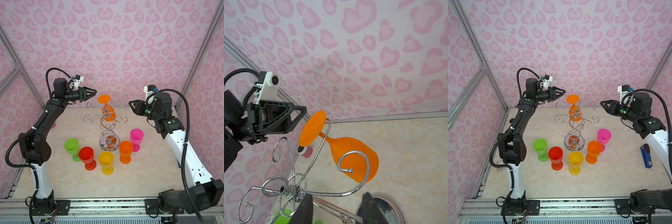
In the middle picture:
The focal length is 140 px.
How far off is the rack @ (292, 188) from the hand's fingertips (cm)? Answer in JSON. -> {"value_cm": 13.7}
